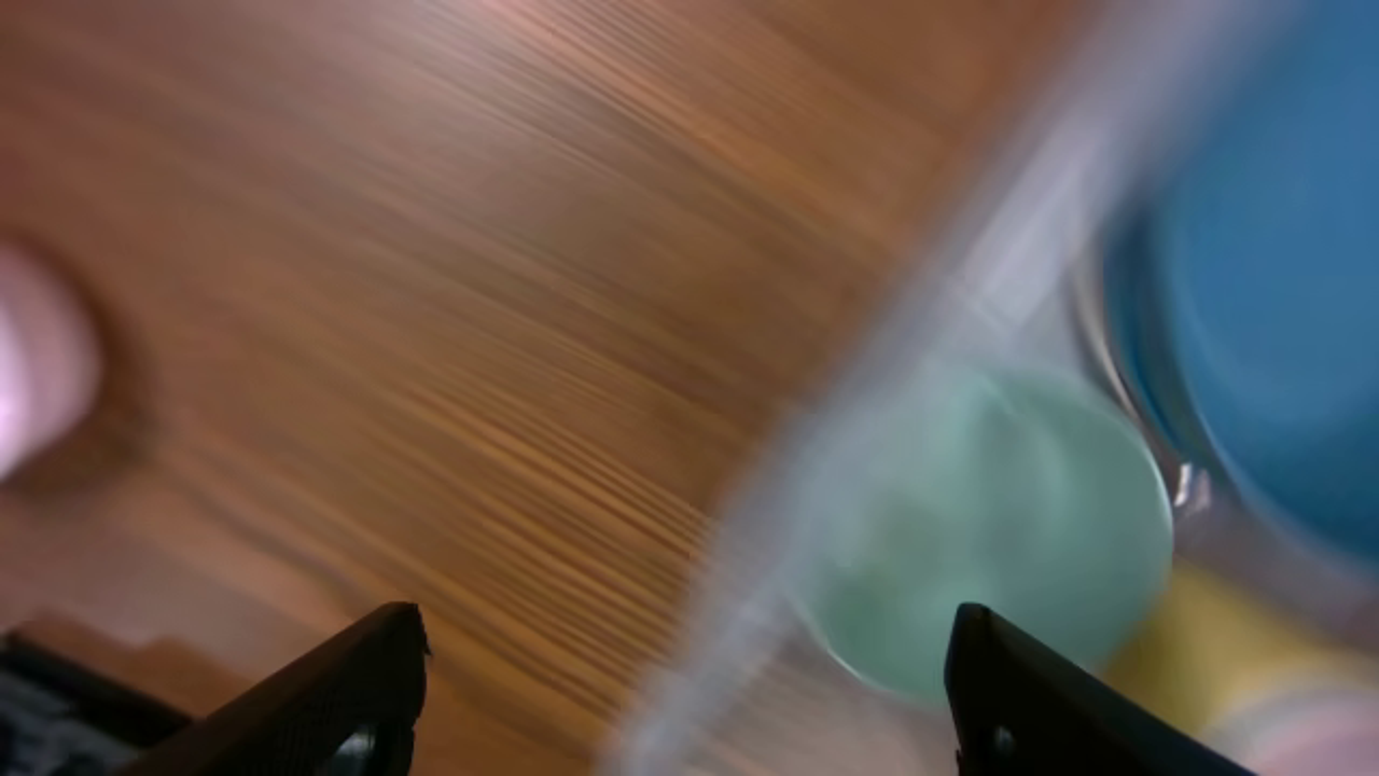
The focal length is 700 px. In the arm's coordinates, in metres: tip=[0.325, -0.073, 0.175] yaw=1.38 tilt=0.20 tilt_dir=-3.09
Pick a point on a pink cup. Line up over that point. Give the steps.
Pink cup: at (50, 363)
Where the gripper would land: (712, 353)
Error right in the image ≈ -0.280 m
Error up in the image ≈ -0.010 m
Image right, in the arm's axes = (cos(yaw), sin(yaw)) = (cos(1.38), sin(1.38)) = (0.190, 0.982)
Image up, in the arm's axes = (-sin(yaw), cos(yaw)) = (-0.982, 0.190)
Move = error right * image right + error up * image up = -0.280 * (0.190, 0.982) + (-0.010) * (-0.982, 0.190) = (-0.043, -0.277) m
Target = tip + move = (0.325, -0.073) + (-0.043, -0.277) = (0.282, -0.350) m
Length of the move = sqrt((-0.043)^2 + (-0.277)^2) = 0.280 m
Lined up to begin with (within 0.02 m)? 0.280 >= 0.02, so no
